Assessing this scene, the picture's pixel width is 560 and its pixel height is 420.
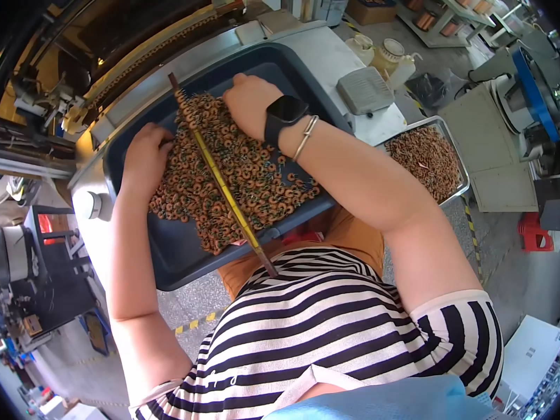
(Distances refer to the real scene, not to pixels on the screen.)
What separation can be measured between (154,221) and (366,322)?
1.123 feet

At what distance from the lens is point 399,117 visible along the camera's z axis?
1.065ft

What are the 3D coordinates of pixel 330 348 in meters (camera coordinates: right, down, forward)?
(0.045, 0.125, 0.160)

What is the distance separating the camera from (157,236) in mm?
320

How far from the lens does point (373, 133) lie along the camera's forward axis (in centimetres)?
32.0

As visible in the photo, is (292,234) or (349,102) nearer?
(349,102)

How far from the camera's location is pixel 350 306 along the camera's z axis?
0.602 ft

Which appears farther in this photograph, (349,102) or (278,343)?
(349,102)

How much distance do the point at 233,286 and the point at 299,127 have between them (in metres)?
0.424

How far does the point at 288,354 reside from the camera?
0.168 m

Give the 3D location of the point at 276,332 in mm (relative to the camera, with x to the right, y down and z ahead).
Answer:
(-4, 119, 184)

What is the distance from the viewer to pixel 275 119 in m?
0.228

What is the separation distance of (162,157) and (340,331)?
1.028 ft

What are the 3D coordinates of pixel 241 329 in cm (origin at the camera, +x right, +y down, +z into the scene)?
(-4.0, 12.1, 19.2)

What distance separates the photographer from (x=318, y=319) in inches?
7.27

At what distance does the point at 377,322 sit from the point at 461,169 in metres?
0.759

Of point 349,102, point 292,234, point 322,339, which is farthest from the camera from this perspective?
point 292,234

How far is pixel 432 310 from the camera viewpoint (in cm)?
14.4

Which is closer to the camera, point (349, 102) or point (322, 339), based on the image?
point (322, 339)

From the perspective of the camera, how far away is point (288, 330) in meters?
0.185

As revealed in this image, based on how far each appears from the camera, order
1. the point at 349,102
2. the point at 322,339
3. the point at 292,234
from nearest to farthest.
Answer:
the point at 322,339
the point at 349,102
the point at 292,234

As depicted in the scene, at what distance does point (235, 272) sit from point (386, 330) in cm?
40.9

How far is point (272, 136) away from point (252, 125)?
0.029 m
